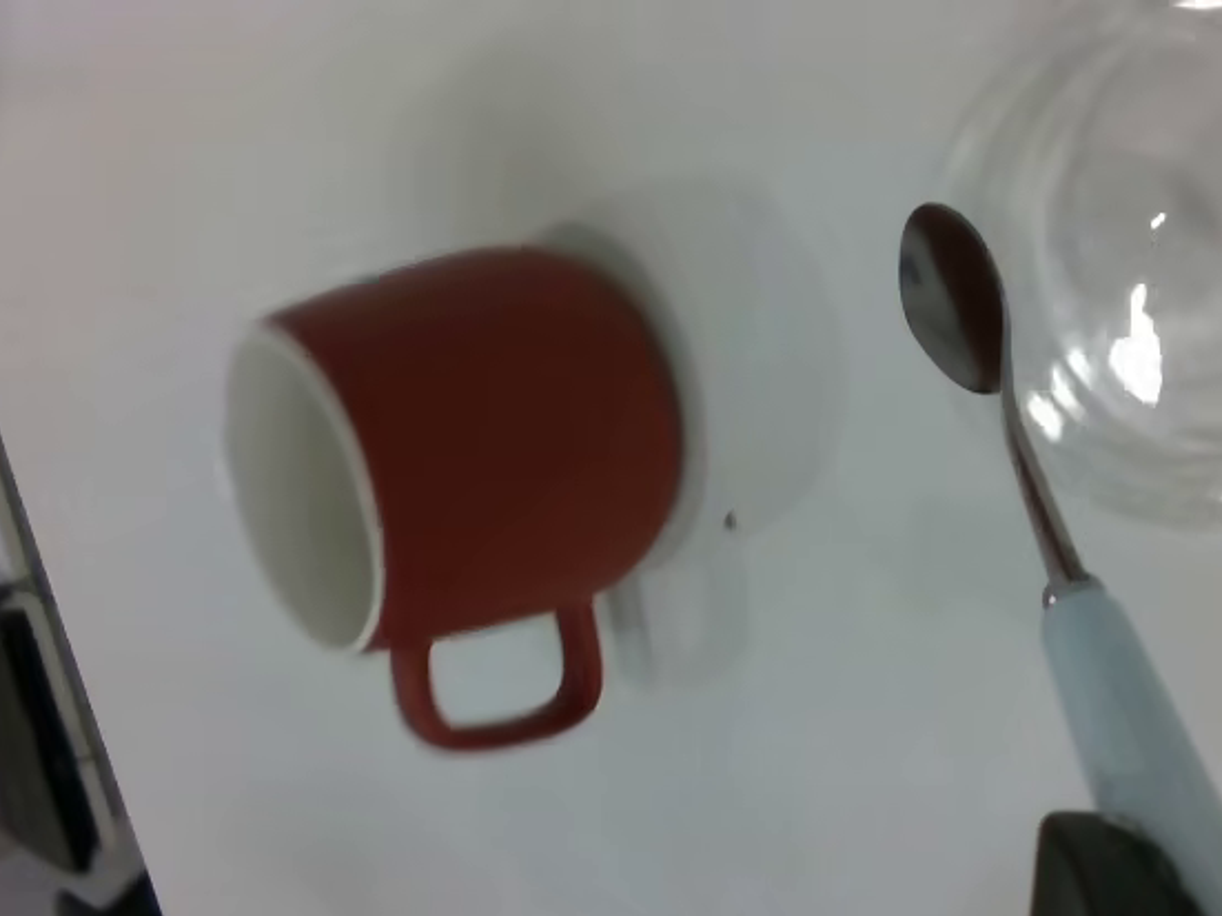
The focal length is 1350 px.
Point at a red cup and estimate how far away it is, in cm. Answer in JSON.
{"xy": [453, 431], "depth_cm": 28.7}
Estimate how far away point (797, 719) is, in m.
0.331
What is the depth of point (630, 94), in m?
0.314
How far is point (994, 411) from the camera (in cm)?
26.1
